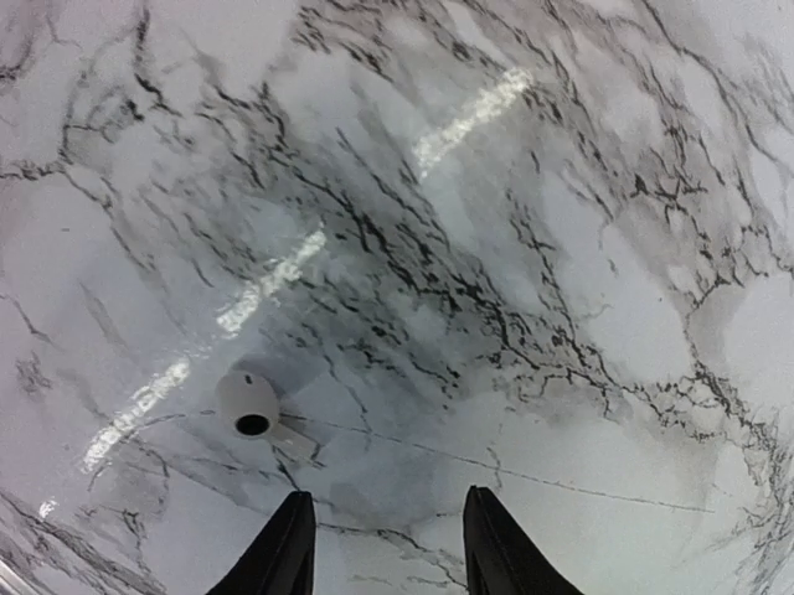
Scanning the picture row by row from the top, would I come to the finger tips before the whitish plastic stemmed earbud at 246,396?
no
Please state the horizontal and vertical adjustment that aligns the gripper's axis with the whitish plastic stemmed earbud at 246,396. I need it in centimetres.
left by 3.4 centimetres, then up by 2.4 centimetres
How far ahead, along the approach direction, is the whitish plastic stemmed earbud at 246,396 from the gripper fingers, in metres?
about 0.015 metres
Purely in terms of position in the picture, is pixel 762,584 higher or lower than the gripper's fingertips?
lower
